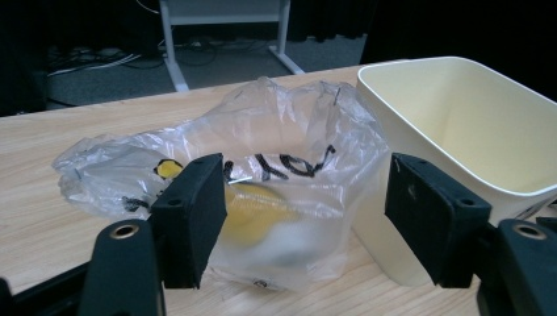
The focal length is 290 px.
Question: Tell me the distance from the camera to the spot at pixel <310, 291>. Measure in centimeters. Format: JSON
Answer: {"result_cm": 25}

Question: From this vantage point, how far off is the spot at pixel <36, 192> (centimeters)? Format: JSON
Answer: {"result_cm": 28}

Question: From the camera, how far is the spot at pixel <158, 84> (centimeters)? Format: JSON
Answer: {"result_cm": 160}

